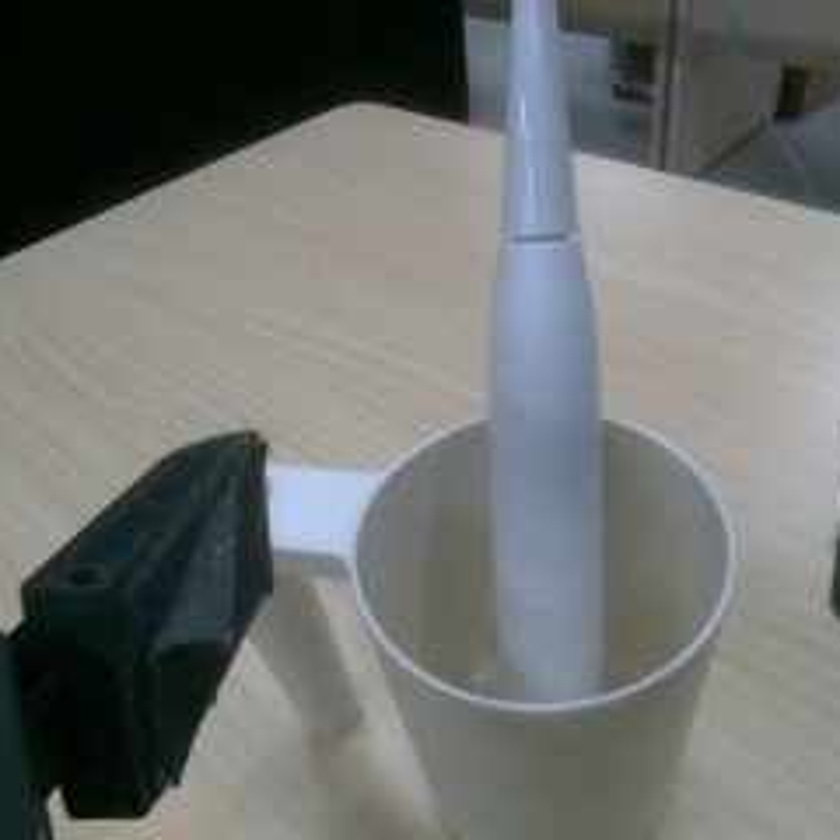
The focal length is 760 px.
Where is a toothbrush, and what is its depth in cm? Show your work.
Position in the image: (544, 435)
Edges: (491, 350), (596, 350)
Apparent size = 596 − 491 = 105 px
Physical size ≈ 2.1 cm
Depth = focal length × physical size ÷ apparent size = 760 × 2.1 ÷ 105 = 15.2 cm
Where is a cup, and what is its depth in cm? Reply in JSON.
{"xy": [554, 761], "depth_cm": 13.7}
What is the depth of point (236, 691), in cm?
23.8
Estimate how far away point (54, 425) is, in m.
0.344
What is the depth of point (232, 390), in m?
0.351
